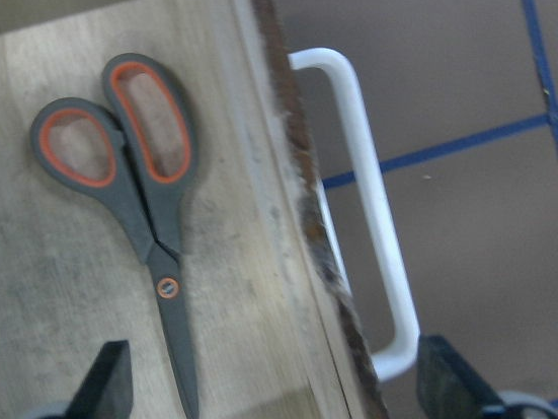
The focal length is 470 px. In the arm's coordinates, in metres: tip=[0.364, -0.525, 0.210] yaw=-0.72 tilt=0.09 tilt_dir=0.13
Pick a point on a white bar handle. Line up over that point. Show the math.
White bar handle: at (397, 357)
Where the gripper would land: (249, 278)
Error right in the image ≈ 0.071 m
Error up in the image ≈ -0.035 m
Image right, in the arm's axes = (cos(yaw), sin(yaw)) = (cos(-0.72), sin(-0.72)) = (0.752, -0.659)
Image up, in the arm's axes = (-sin(yaw), cos(yaw)) = (0.659, 0.752)
Move = error right × image right + error up × image up = 0.071 × (0.752, -0.659) + (-0.035) × (0.659, 0.752) = (0.030, -0.073) m
Target = tip + move = (0.364, -0.525) + (0.030, -0.073) = (0.394, -0.598) m
Length of the move = √(0.030² + (-0.073)²) = 0.079 m
Lined up before moving (within 0.02 m)? 0.079 ≥ 0.02, so no
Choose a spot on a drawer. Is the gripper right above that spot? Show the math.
Drawer: at (27, 276)
Where the gripper would land: (249, 278)
Error right in the image ≈ -0.114 m
Error up in the image ≈ 0.007 m
Image right, in the arm's axes = (cos(yaw), sin(yaw)) = (cos(-0.72), sin(-0.72)) = (0.752, -0.659)
Image up, in the arm's axes = (-sin(yaw), cos(yaw)) = (0.659, 0.752)
Move = error right × image right + error up × image up = -0.114 × (0.752, -0.659) + 0.007 × (0.659, 0.752) = (-0.081, 0.080) m
Target = tip + move = (0.364, -0.525) + (-0.081, 0.080) = (0.283, -0.445) m
Length of the move = √((-0.081)² + 0.080²) = 0.114 m
Lined up (within 0.02 m)? 0.114 ≥ 0.02, so no
